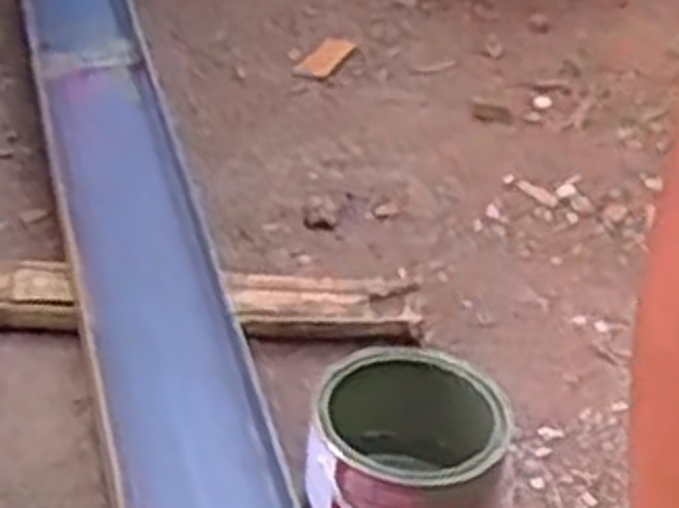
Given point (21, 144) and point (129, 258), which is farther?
point (21, 144)

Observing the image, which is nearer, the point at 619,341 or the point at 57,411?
the point at 57,411

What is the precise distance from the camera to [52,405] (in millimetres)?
1297

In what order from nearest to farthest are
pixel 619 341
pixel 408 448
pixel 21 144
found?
pixel 408 448 < pixel 619 341 < pixel 21 144

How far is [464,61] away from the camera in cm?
201.5

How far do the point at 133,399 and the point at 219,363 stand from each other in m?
0.115

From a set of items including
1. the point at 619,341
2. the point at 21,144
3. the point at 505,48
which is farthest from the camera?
the point at 505,48

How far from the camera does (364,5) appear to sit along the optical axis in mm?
2138

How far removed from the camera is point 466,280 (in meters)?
1.546

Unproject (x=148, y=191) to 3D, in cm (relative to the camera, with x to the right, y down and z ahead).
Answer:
(-23.4, -7.6, 155.4)

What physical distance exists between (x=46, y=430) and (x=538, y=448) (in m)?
0.497

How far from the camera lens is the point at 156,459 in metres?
1.178

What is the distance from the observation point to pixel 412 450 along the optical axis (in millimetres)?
1177

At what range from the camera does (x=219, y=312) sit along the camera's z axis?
139.3 cm

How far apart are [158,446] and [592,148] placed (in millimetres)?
892

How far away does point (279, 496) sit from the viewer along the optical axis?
1105 millimetres

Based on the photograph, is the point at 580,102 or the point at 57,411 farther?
the point at 580,102

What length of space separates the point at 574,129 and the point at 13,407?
37.16 inches

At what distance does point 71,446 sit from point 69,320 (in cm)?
19.1

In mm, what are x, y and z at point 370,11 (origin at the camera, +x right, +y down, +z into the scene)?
(49, -396, 2118)

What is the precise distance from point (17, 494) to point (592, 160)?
0.967 m

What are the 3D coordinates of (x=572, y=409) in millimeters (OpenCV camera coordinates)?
(242, 163, 1348)

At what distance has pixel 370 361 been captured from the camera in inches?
43.28
